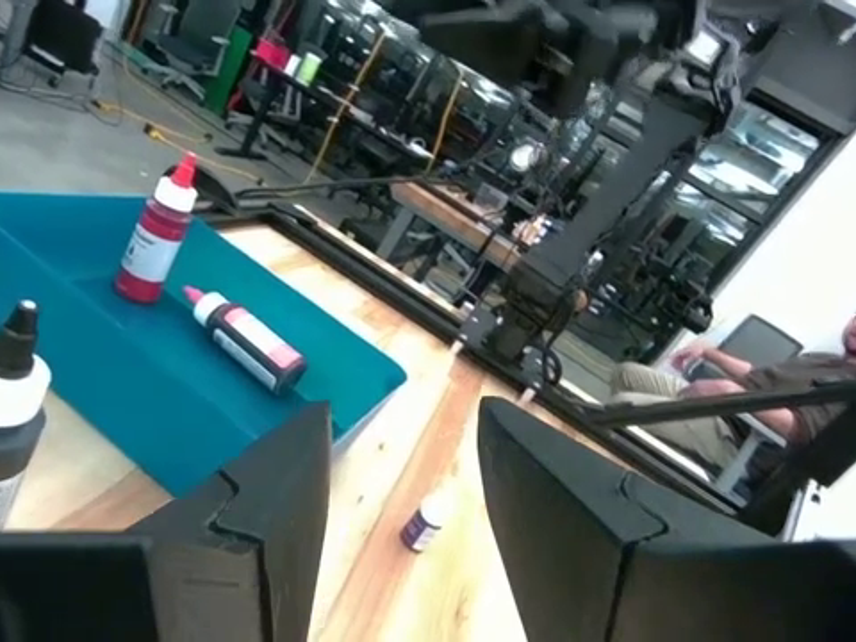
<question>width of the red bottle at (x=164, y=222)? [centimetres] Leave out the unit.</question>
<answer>3.3</answer>
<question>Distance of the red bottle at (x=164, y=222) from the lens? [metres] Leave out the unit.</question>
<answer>0.423</answer>
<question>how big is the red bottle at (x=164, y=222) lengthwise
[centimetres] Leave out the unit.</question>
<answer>12.1</answer>
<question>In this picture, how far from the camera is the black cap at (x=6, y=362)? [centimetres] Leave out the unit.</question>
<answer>17.9</answer>
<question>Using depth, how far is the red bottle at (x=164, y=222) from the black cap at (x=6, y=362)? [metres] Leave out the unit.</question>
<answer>0.261</answer>
